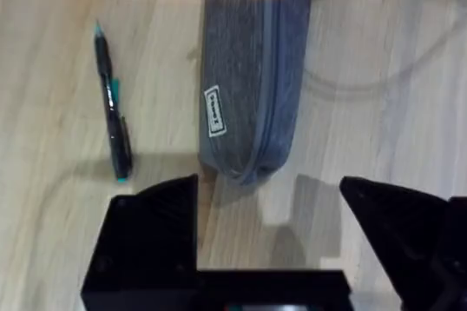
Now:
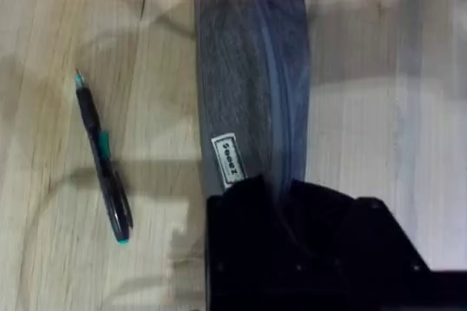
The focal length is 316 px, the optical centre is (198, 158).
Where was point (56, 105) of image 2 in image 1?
[75, 51]
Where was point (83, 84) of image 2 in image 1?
[101, 34]
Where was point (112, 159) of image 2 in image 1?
[120, 105]
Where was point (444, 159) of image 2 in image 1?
[426, 140]
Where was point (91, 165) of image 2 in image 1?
[100, 109]
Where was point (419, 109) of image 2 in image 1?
[408, 92]
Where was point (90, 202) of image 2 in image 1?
[97, 141]
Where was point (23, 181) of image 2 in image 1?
[37, 115]
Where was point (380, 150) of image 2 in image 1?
[367, 125]
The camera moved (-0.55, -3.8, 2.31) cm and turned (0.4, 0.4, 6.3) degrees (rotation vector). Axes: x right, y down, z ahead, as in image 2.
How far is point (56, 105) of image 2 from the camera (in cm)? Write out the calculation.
Match in image 1: (75, 51)
Lens distortion: small
Without the rotation = (75, 51) rotated by (-0.4, -0.4, -6.3) degrees = (62, 67)
Parallax in y = 67 - 105 = -38 px
Pixels from centre = 67 - 158 = -91 px
Depth = (focal length × move down - pixels from centre × move ahead) / parallax = (316 × (-3.8) - (-91) × 2.31) / (-38) = (-1200.8 - (-210.21)) / (-38) = -990.59 / (-38) = 26.1 cm
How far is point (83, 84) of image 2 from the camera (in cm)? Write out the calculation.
Match in image 1: (101, 34)
Lens distortion: small
Without the rotation = (101, 34) rotated by (-0.4, -0.4, -6.3) degrees = (86, 48)
Parallax in y = 48 - 84 = -36 px
Pixels from centre = 48 - 158 = -110 px
Depth = (focal length × move down - pixels from centre × move ahead) / parallax = (316 × (-3.8) - (-110) × 2.31) / (-36) = (-1200.8 - (-254.1)) / (-36) = -946.7 / (-36) = 26.3 cm
